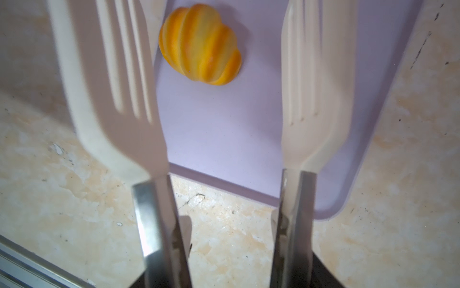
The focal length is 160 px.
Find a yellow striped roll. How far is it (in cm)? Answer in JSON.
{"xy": [200, 43], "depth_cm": 15.0}
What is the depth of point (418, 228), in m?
0.212
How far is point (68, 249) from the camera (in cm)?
23.6
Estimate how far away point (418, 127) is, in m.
0.198
